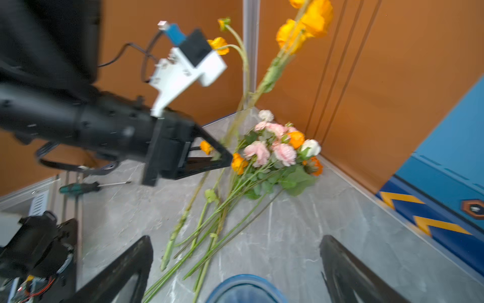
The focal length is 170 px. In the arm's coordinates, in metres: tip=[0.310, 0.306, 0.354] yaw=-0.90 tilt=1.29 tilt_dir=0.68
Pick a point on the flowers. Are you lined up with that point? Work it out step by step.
Flowers: pixel (277, 154)
Where the gripper would land if lowered vertically: (237, 292)
Offset right in the picture ~ 0.113 m
Offset up in the picture ~ 0.293 m
Picture right, in the arm's axes = (cos(yaw), sin(yaw)) = (cos(-0.90), sin(-0.90)) = (0.622, -0.783)
Picture up, in the arm's axes = (-sin(yaw), cos(yaw)) = (0.783, 0.622)
Move = offset right * picture right + offset up * picture up = 0.113 * (0.622, -0.783) + 0.293 * (0.783, 0.622) = (0.300, 0.094) m
New position = tip + move = (0.310, 0.306) + (0.300, 0.094) = (0.610, 0.400) m
Length of the move = sqrt(0.300**2 + 0.094**2) = 0.314 m
Lined up (within 0.02 m)? 0.314 >= 0.02, so no
